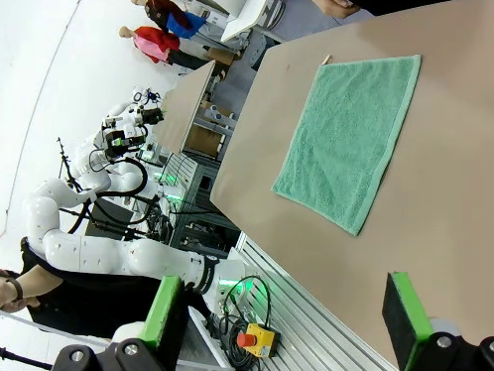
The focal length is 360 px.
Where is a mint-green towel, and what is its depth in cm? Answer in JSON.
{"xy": [351, 119], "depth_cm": 70.7}
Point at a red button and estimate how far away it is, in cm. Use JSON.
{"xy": [244, 339], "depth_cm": 86.8}
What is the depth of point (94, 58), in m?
4.81
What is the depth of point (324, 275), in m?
0.64
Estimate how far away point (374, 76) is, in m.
0.68
